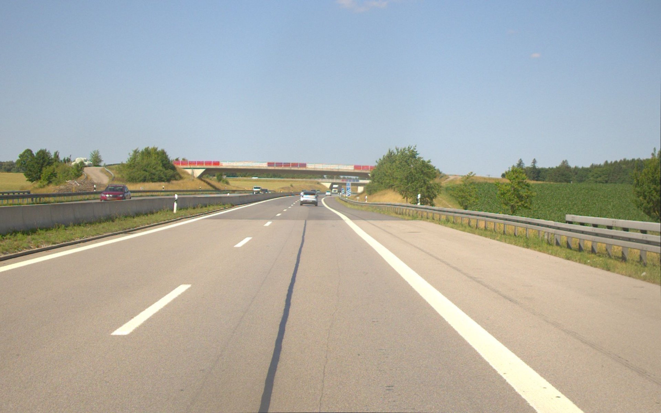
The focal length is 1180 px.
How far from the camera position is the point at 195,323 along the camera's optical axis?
42.3 feet

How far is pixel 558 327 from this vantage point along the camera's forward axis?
12913 mm

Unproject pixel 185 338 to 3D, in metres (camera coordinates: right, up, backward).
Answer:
(-1.42, -1.34, -11.69)

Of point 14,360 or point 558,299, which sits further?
point 558,299

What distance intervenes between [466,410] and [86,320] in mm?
6142

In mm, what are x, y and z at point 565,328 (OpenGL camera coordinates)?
(2597, -1369, -12910)

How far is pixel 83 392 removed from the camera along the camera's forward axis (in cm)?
867

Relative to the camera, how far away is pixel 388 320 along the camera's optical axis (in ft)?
44.3

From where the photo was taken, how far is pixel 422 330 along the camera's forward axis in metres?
12.6

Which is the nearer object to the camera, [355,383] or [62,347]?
[355,383]

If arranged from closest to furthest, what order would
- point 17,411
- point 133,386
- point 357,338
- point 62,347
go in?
point 17,411, point 133,386, point 62,347, point 357,338

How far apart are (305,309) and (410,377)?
509cm

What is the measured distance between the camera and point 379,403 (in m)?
8.36

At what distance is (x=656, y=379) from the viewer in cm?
942

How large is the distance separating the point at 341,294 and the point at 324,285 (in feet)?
4.47

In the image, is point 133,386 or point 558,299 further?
point 558,299

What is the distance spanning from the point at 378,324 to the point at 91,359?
383 cm

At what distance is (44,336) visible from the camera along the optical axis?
11733mm

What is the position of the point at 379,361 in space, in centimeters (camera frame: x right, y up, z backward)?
(45, -137, -1021)

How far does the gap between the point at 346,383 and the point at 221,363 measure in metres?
1.44

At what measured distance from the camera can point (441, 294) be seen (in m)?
16.9

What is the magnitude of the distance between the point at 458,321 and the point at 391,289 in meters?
3.80

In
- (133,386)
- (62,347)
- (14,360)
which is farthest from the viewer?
(62,347)
